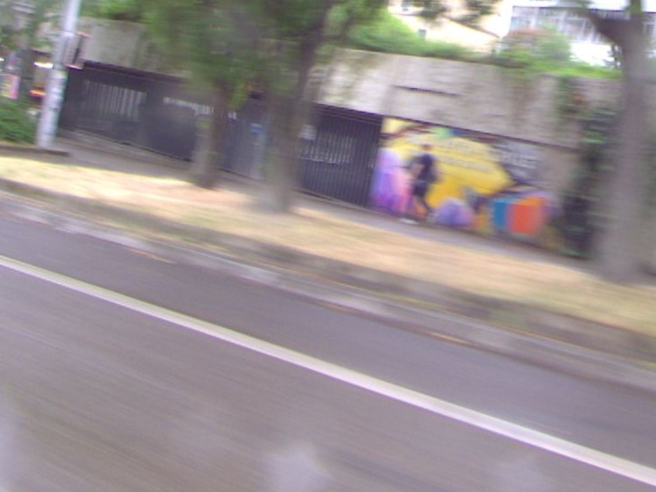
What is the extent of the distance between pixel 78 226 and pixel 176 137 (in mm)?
21547

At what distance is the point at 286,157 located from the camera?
1479cm

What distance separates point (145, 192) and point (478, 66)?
9.29 m

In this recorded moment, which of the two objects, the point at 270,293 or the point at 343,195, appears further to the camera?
the point at 343,195

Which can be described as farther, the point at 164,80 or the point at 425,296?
the point at 164,80

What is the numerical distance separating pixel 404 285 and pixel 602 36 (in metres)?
3.38

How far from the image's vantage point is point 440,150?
2149cm

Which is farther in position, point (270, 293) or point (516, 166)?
point (516, 166)

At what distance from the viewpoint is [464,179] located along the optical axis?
20.9 metres

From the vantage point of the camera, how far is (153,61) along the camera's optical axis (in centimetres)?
3139

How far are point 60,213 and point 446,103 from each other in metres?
11.5

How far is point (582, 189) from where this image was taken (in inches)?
715

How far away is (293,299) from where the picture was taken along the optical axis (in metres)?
9.18

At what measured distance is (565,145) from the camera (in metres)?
18.8

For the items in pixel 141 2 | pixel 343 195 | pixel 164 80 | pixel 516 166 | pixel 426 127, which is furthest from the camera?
pixel 164 80

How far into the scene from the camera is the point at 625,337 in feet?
25.2

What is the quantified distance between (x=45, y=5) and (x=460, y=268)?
2460 centimetres

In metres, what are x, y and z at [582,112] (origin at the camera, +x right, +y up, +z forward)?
(5.30, 2.69, 18.64)

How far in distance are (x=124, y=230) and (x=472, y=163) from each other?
10967mm

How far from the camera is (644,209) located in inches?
370

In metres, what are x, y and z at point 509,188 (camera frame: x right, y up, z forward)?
(3.98, 1.21, 19.95)

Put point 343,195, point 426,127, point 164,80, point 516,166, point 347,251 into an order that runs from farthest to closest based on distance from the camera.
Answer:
point 164,80 → point 343,195 → point 426,127 → point 516,166 → point 347,251

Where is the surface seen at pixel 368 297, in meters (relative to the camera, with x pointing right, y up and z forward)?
(0.39, -0.46, 8.83)
